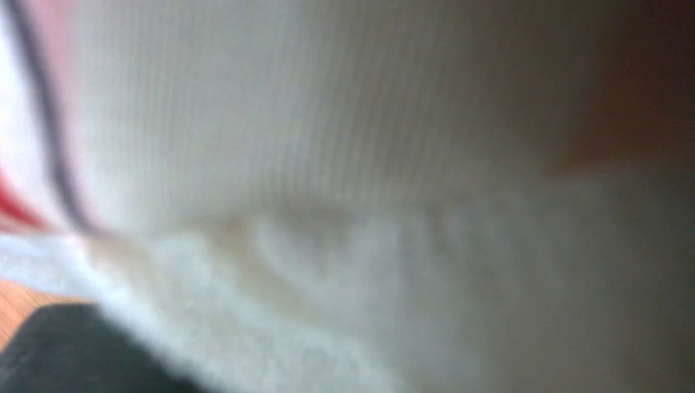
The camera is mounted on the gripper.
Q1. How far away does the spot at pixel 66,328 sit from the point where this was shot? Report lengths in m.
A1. Roughly 0.032 metres from the viewpoint.

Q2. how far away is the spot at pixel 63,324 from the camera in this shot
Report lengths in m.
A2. Somewhere near 0.033 metres.

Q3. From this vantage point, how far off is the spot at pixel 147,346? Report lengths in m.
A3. I'd estimate 0.031 metres.

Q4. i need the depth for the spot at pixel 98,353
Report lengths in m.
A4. I'd say 0.031 metres.

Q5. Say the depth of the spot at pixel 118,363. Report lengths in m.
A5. The depth is 0.031 metres.

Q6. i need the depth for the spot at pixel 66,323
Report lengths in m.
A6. It's roughly 0.033 metres from the lens.

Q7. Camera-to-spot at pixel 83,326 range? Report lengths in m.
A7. 0.033 metres from the camera.

